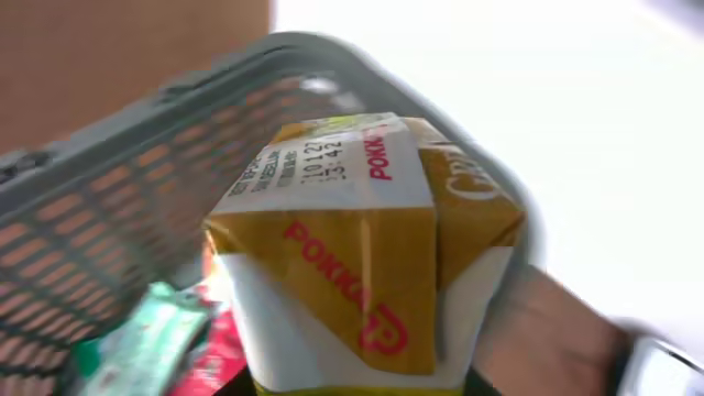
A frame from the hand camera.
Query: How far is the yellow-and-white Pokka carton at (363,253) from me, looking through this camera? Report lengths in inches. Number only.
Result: 2.2
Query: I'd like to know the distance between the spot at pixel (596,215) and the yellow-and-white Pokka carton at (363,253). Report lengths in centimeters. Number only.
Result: 51.6
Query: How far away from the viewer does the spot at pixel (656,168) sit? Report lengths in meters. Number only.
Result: 0.385
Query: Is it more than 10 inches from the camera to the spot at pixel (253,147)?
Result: yep
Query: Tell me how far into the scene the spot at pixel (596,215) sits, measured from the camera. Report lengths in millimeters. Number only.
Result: 465
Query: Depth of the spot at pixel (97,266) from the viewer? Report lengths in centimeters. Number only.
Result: 32.2
